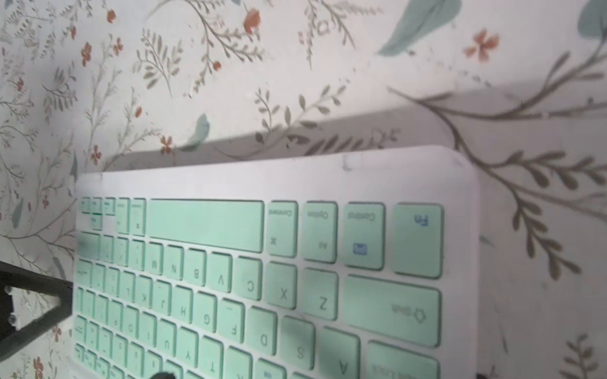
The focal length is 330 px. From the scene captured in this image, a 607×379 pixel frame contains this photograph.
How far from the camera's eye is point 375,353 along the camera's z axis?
9.6 cm

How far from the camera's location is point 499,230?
11.2 centimetres

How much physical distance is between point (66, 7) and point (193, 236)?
26.8 centimetres

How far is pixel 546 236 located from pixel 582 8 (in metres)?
0.068

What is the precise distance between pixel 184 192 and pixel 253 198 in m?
0.048

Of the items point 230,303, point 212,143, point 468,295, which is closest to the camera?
point 468,295

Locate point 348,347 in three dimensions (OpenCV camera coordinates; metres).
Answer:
(0.014, 0.046, 0.102)

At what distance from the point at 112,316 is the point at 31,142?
221 mm

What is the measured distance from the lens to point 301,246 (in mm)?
117

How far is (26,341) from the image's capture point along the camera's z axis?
0.229 metres

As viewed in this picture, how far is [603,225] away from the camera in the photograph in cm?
9.7

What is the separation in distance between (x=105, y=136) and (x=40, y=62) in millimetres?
141

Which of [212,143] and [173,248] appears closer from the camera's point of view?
[173,248]

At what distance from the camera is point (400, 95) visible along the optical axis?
0.135m

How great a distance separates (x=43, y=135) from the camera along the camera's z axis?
0.315 m

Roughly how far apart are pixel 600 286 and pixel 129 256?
0.212m

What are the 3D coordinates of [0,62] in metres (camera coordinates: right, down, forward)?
(-0.327, -0.127, 0.383)

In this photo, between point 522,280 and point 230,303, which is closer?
point 522,280

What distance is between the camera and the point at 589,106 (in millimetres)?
101

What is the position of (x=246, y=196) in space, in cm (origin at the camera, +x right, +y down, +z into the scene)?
(-2.3, 0.3, 13.8)

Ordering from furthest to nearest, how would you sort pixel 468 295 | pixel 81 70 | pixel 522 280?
pixel 81 70 > pixel 522 280 > pixel 468 295

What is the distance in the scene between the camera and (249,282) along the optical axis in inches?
5.18

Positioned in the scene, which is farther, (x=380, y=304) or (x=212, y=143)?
(x=212, y=143)
